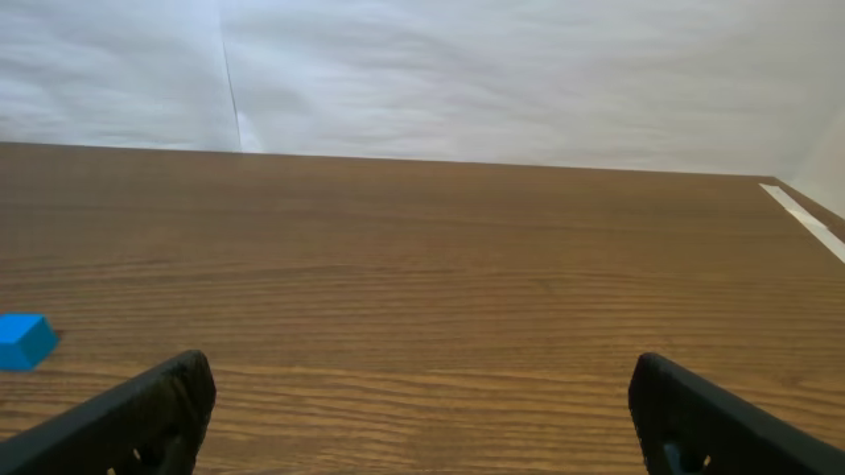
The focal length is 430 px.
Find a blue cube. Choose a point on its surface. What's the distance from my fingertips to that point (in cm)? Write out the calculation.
Where the fingertips would meet: pixel (421, 374), depth ~ 9.9 cm
Blue cube: pixel (28, 337), depth ~ 29.0 cm
Forward = object depth - fingertip depth = 29.0 - 9.9 = 19.1 cm
Right of the fingertips ~ -26.5 cm
Down from the fingertips ~ 3.4 cm
Total distance = sqrt(forward**2 + right**2 + down**2) = sqrt(19.1**2 + (-26.5)**2 + 3.4**2) = 32.8 cm
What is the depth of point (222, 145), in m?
0.620
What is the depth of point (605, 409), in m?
0.297
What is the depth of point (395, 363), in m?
0.321
